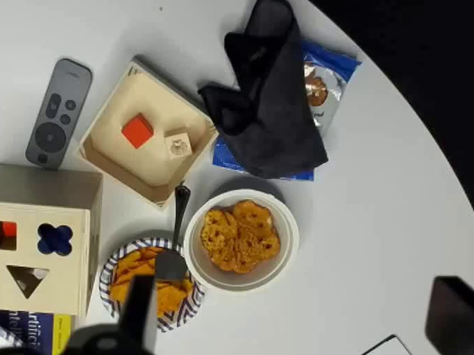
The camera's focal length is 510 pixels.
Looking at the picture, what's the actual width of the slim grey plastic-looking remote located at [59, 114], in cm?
Best guess: 4.8 cm.

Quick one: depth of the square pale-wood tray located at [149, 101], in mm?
I'd estimate 649 mm.

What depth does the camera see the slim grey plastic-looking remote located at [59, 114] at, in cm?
Roughly 64.4 cm.

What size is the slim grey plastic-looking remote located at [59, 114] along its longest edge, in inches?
About 5.6 in.

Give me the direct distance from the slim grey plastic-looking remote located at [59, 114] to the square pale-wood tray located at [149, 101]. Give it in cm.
That's roughly 11.5 cm.

